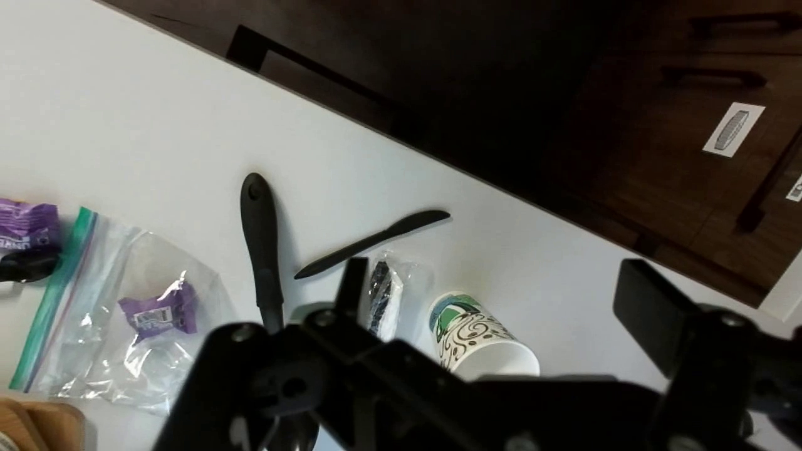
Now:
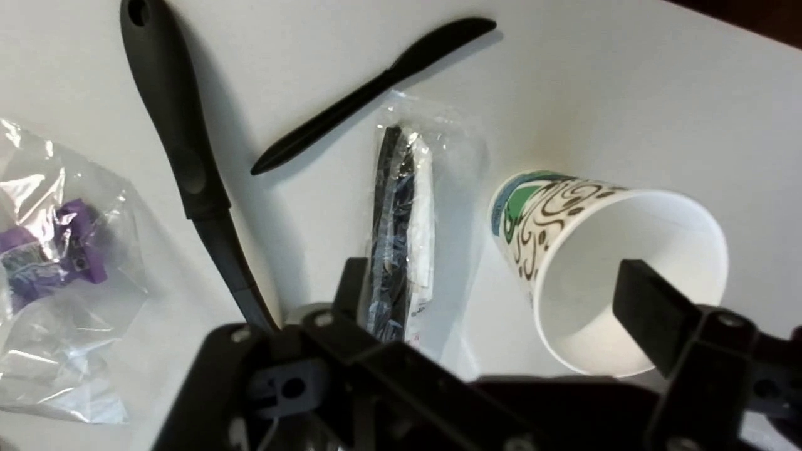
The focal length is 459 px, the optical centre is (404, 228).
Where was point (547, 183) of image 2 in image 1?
[463, 312]
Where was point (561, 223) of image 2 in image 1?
[465, 347]
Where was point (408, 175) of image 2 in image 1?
[388, 296]
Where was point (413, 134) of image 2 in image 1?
[393, 271]
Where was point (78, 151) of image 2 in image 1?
[191, 254]
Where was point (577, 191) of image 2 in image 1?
[476, 328]
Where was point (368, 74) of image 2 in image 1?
[373, 232]
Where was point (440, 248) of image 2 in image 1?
[397, 329]
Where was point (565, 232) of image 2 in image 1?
[466, 354]
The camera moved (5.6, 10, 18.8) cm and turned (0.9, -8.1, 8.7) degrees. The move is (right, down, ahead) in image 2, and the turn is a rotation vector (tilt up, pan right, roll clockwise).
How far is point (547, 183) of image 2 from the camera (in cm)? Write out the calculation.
Match in image 1: (463, 312)
Lens distortion: small
Corrected for the turn = (463, 312) rotated by (-0.9, 8.1, -8.7) degrees = (544, 307)
Disparity in y = 307 − 183 = 124 px
Pixels from centre = 307 − 228 = 79 px
Depth = (focal length × move down − pixels from centre × move ahead) / disparity = (459 × 10 − 79 × 18.8) / 124 = (4590 − 1485.2) / 124 = 3104.8 / 124 = 25.0 cm
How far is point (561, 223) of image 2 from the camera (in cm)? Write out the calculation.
Match in image 1: (465, 347)
Lens distortion: small
Corrected for the turn = (465, 347) rotated by (-0.9, 8.1, -8.7) degrees = (552, 343)
Disparity in y = 343 − 223 = 120 px
Pixels from centre = 343 − 228 = 115 px
Depth = (focal length × move down − pixels from centre × move ahead) / disparity = (459 × 10 − 115 × 18.8) / 120 = (4590 − 2162) / 120 = 2428 / 120 = 20.2 cm
